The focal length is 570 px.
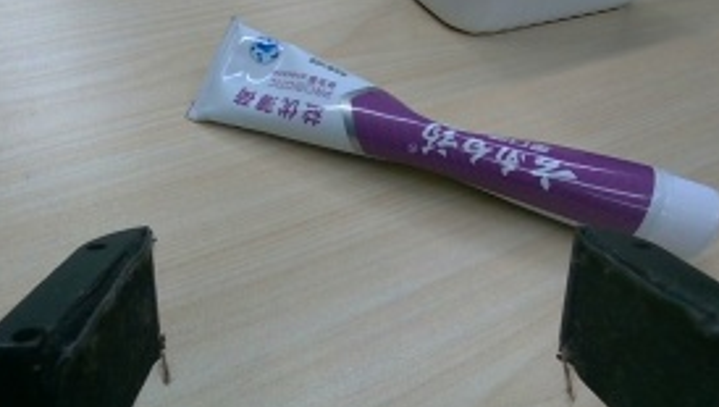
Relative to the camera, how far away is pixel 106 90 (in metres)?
0.24

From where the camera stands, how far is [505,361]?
6.82 inches

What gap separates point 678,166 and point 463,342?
5.86 inches

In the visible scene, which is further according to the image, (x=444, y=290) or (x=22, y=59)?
(x=22, y=59)

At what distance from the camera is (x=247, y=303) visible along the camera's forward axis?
0.568ft

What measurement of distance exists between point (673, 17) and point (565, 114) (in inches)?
6.37

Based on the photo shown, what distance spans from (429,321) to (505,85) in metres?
0.15

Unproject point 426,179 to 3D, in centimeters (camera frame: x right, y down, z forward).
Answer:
(2.6, -0.9, 22.7)

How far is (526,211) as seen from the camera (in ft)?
0.73

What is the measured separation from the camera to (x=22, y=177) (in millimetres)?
196

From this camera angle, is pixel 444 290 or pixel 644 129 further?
pixel 644 129

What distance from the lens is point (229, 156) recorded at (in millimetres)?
220

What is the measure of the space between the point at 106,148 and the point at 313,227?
0.09 m

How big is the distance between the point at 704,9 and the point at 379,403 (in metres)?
0.37

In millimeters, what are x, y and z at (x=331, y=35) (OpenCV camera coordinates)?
(-15, -87, 298)

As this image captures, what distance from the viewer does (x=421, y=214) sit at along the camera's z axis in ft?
0.70

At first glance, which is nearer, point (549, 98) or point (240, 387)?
point (240, 387)

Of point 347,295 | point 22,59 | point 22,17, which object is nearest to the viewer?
point 347,295

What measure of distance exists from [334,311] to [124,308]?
0.10 meters

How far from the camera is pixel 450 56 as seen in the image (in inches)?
11.82

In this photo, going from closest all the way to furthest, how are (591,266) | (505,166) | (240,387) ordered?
1. (591,266)
2. (240,387)
3. (505,166)

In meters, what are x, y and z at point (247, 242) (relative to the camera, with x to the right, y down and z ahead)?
(-0.038, 0.013, 0.190)

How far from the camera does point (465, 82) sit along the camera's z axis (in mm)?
283
